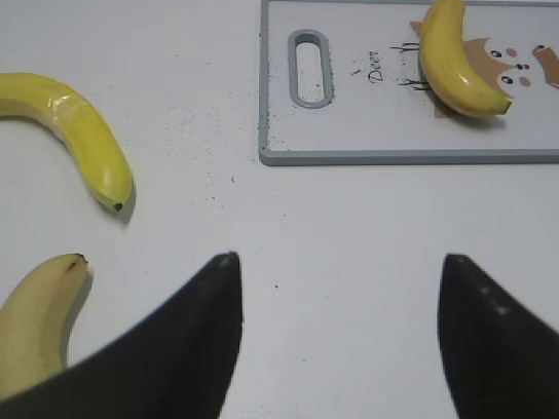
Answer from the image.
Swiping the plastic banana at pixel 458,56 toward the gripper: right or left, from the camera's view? left
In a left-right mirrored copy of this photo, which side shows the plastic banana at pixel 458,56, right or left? left
